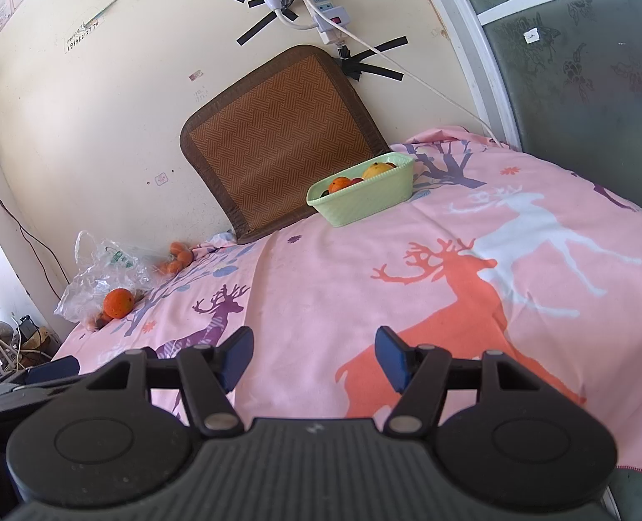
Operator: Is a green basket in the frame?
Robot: yes
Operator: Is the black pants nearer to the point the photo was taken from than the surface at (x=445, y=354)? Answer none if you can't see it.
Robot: none
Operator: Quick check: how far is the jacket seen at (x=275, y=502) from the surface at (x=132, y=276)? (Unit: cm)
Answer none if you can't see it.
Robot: none
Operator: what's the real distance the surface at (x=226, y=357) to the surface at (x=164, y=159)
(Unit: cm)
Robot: 70.1 cm
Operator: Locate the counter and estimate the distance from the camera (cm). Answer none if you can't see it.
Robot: none
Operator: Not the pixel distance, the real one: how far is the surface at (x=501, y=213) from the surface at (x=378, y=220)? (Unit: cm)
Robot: 16.9 cm
